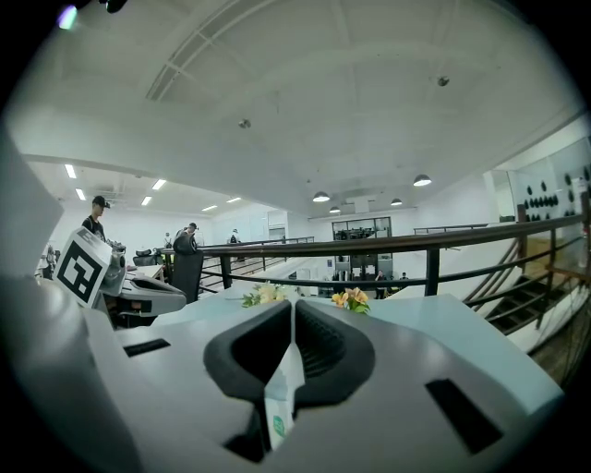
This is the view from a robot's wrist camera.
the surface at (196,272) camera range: 0.9 metres
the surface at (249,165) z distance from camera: 3.2 metres
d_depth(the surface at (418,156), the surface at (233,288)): 2.4 metres
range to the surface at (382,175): 4.5 metres
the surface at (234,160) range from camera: 2.8 metres
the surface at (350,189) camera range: 5.7 metres
